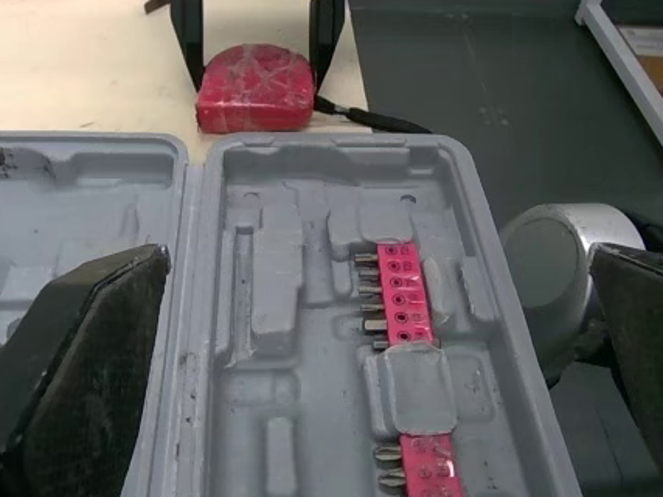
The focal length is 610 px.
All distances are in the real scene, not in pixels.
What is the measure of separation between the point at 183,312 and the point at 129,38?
213 millimetres

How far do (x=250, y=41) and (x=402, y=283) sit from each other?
0.202 metres

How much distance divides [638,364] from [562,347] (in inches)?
10.28

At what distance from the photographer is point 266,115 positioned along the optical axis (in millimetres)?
300

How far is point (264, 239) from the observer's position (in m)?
0.246

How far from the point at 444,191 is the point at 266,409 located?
12.8 centimetres

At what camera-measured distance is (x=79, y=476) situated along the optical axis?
0.220ft

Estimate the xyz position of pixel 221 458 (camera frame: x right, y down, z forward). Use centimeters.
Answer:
(-3.5, 6.6, 19.8)

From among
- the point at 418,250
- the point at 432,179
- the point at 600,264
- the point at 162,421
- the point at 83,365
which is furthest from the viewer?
the point at 432,179

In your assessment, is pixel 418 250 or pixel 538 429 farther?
pixel 418 250

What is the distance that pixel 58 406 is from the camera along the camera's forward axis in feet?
0.203

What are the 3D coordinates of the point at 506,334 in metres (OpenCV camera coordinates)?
(0.064, 0.031, 0.226)

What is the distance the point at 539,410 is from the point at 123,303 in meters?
0.167

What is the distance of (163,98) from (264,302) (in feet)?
0.501

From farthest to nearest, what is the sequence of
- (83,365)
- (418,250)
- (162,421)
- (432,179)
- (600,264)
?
(432,179) → (418,250) → (162,421) → (600,264) → (83,365)

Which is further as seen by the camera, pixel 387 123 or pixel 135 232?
pixel 387 123

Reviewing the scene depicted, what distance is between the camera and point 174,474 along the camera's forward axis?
0.186 meters

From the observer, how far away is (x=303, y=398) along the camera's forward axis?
0.216 meters

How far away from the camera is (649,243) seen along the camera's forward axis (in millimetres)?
344

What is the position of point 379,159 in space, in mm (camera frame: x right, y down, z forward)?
(22, -41, 280)

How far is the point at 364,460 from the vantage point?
0.205m

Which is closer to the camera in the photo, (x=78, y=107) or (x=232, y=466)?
(x=232, y=466)

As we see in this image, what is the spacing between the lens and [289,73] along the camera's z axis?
0.310m
